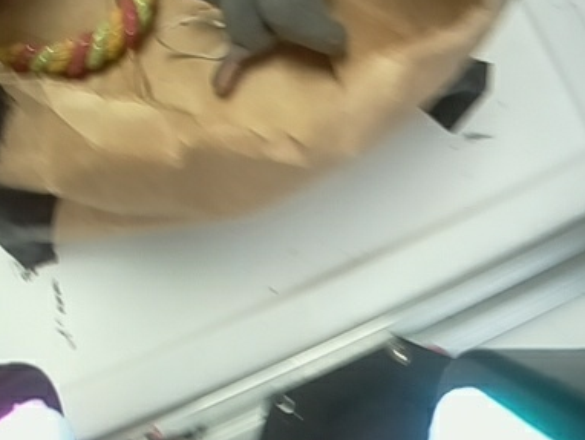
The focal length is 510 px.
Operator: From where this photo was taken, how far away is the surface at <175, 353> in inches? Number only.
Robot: 9.9
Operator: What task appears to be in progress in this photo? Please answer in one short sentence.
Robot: The robot appears to be handling or sorting small items on a brown paper surface, although the exact task is not clear.
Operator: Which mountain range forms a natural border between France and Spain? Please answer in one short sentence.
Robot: The Pyrenees form a natural border between France and Spain.
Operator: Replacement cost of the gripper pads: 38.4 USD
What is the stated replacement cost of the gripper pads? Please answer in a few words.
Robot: 38.4 USD
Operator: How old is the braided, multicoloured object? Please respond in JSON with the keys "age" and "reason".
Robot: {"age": null, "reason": "The age of the object cannot be determined from the photo."}
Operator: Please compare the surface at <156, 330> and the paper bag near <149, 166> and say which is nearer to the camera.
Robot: paper bag near <149, 166>
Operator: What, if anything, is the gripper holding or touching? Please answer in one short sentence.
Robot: The gripper does not appear to be holding or touching anything.
